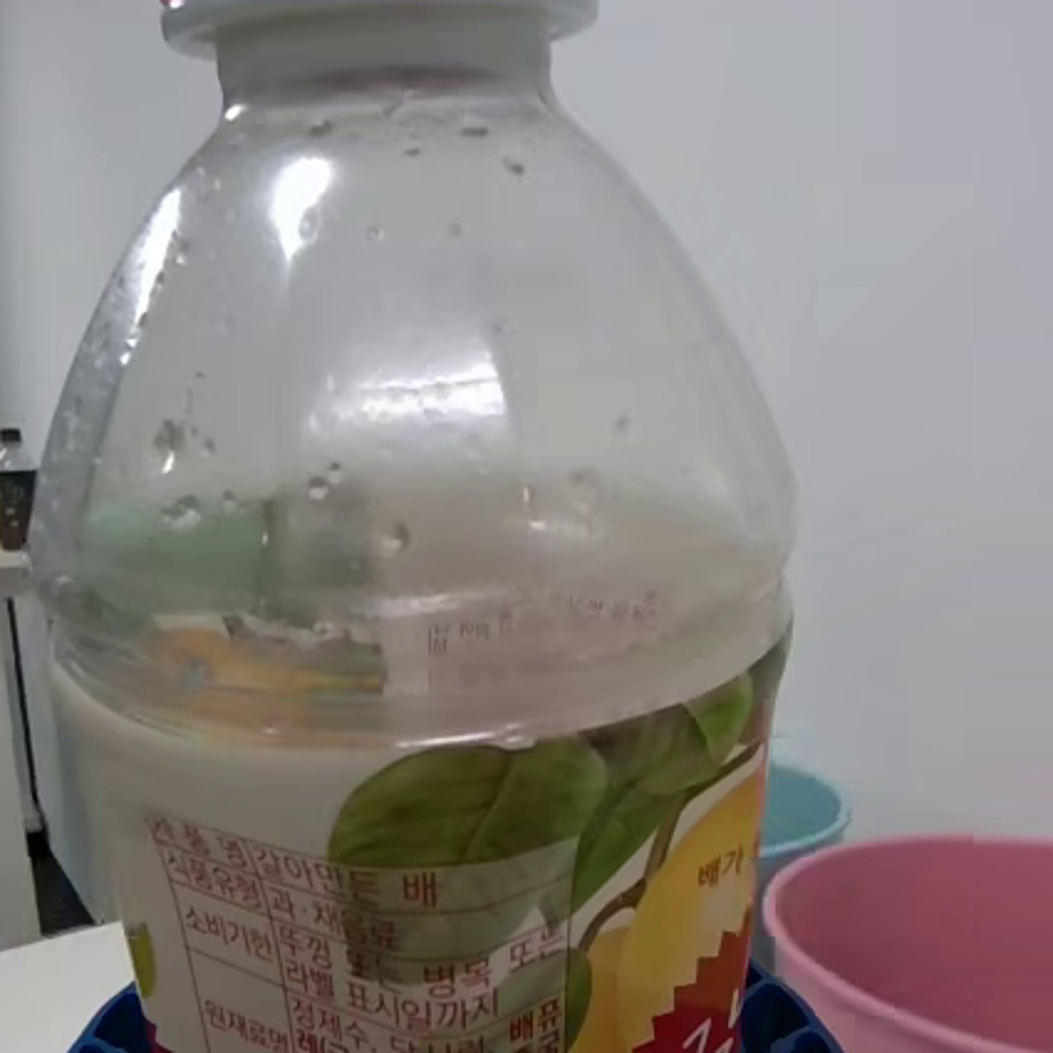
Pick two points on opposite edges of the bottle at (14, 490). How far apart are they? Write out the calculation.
True size ≈ 18.3 cm
Opposite edges: (14, 427), (14, 548)
Size in pixels = 548 − 427 = 121 px
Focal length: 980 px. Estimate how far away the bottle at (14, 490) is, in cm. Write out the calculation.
Distance = focal length × true size ÷ size in pixels = 980 × 18.3 ÷ 121 = 148.2 cm
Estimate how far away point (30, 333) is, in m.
2.109
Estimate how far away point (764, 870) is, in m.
0.373
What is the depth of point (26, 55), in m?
1.866
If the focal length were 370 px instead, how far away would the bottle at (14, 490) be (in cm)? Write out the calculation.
Distance = focal length × true size ÷ size in pixels = 370 × 18.3 ÷ 121 = 56.0 cm
